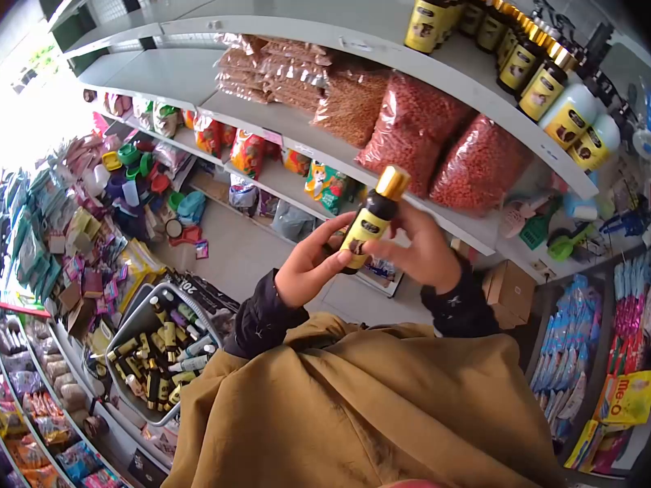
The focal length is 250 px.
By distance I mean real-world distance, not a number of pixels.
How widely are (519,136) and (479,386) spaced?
1.024ft

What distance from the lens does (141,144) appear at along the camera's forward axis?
1136 millimetres

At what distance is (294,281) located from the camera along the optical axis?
0.919 ft

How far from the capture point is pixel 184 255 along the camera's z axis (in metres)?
1.295

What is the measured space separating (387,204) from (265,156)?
727 millimetres

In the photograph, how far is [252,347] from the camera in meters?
0.291

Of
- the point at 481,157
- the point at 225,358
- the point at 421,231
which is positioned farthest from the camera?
the point at 481,157

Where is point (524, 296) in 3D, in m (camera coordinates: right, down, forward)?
(1.036, 0.260, 0.983)

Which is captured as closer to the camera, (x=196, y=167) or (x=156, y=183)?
(x=156, y=183)

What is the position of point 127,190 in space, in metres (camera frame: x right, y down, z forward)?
(-1.094, -0.309, 1.058)

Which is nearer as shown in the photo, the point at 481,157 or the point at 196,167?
the point at 481,157

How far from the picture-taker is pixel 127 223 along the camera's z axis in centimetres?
108.8

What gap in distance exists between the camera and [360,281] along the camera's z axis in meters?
1.297

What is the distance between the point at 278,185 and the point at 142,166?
3.088 feet

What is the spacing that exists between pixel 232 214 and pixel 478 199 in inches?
48.79

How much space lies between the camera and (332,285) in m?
1.317

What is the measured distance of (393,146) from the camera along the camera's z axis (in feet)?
1.482

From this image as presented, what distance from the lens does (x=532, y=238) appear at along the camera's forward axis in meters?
0.713

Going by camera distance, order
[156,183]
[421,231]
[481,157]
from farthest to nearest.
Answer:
[156,183] → [481,157] → [421,231]

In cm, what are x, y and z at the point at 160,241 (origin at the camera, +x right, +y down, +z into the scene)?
(-98.5, -2.5, 127.8)

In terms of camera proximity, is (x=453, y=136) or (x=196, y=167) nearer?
(x=453, y=136)

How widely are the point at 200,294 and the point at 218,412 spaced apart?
680 mm

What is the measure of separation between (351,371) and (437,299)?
15.8cm
